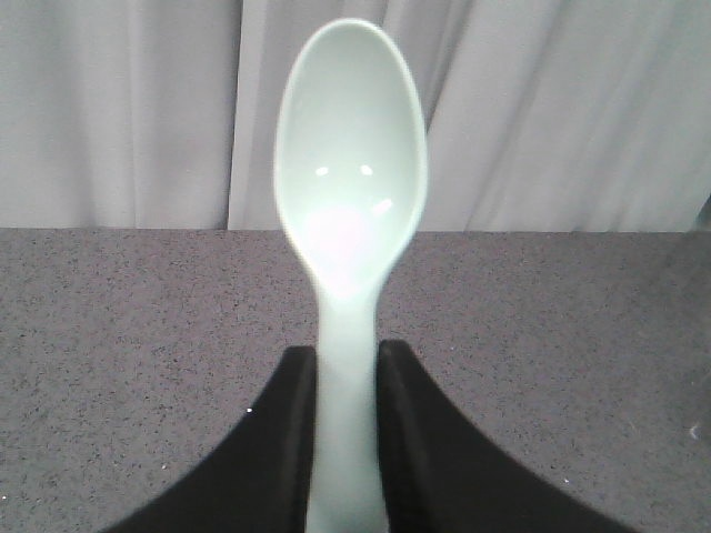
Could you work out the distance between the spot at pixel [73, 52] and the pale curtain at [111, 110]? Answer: approx. 6.3 cm
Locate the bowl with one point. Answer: I can't see the bowl here.
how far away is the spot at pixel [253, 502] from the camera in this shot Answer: approx. 6.4 cm
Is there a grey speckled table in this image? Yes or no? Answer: yes
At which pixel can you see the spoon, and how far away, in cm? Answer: [352, 168], 14.5 cm
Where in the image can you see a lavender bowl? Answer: I don't see the lavender bowl anywhere in the frame.
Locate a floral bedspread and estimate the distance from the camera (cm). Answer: I don't see a floral bedspread.
